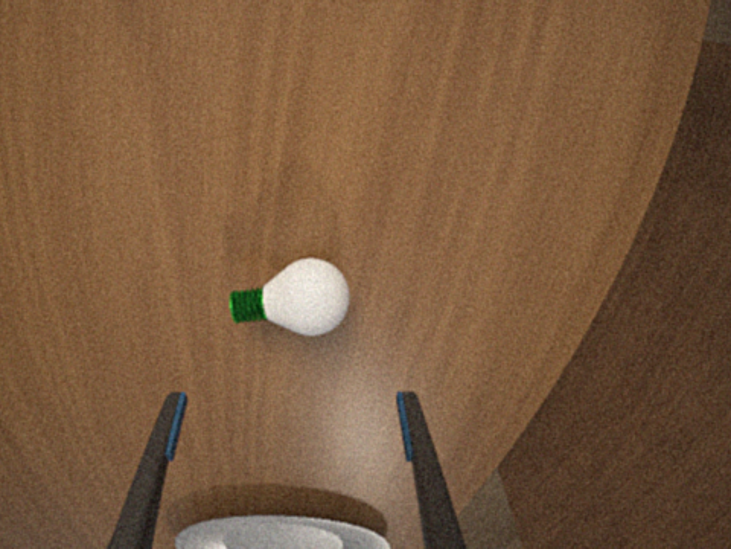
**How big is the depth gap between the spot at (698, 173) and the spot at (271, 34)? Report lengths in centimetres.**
32.6 cm.

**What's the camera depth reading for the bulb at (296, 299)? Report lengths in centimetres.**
15.4 cm.

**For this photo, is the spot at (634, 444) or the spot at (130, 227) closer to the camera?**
The spot at (130, 227).

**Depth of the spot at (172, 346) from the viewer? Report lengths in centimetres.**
19.5 cm.

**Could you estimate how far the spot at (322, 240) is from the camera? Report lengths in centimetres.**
17.3 cm.

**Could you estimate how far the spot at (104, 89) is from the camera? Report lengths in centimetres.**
12.7 cm.

